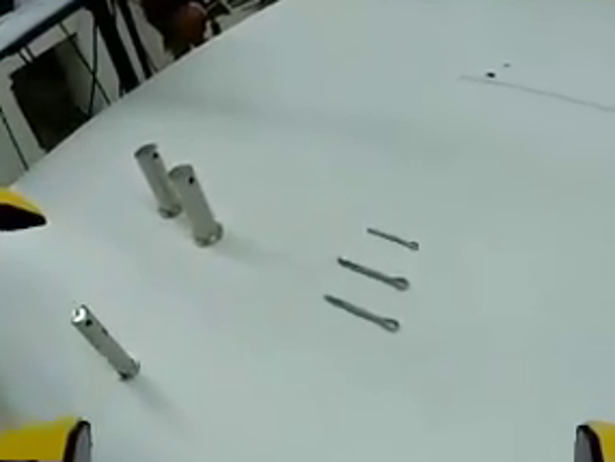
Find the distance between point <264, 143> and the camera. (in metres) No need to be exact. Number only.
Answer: 0.44
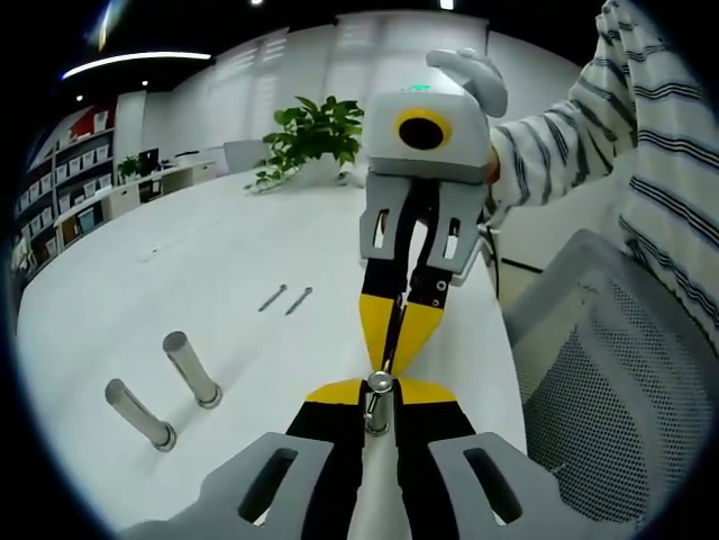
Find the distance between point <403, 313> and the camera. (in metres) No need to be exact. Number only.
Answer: 0.13
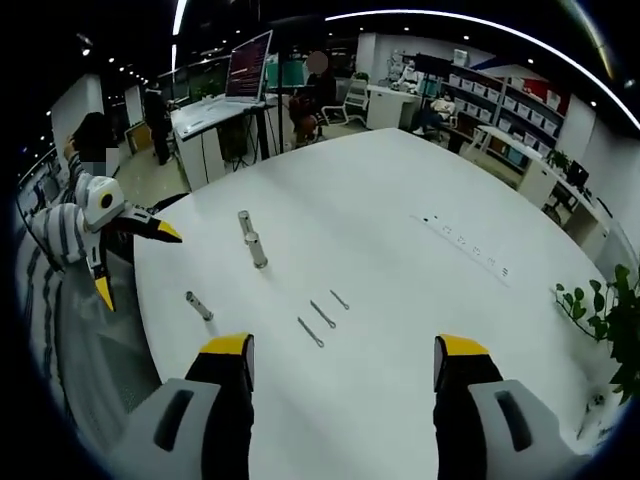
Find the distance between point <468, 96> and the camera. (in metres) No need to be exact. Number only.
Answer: 3.29
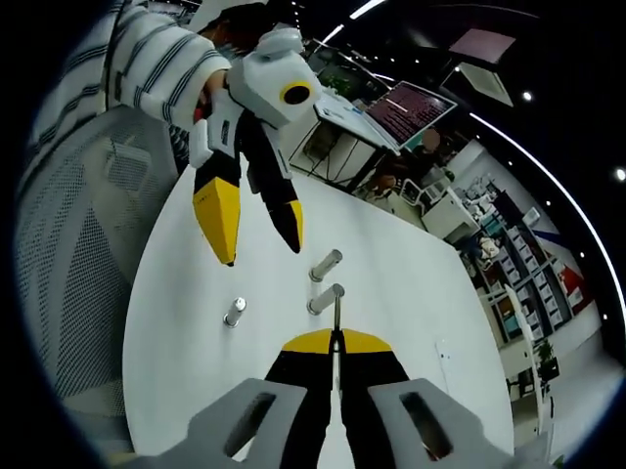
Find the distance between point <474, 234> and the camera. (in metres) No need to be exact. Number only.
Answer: 3.19
